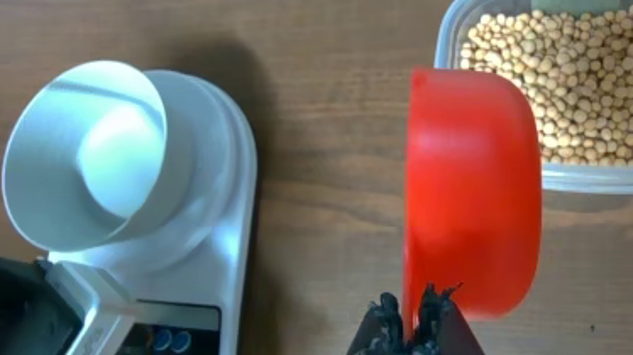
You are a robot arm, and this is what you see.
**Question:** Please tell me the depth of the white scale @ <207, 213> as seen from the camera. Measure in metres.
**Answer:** Approximately 0.368 m.

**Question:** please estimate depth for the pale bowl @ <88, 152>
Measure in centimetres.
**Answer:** It's about 40.6 cm away.

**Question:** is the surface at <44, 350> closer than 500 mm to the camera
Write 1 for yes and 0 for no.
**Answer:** 1

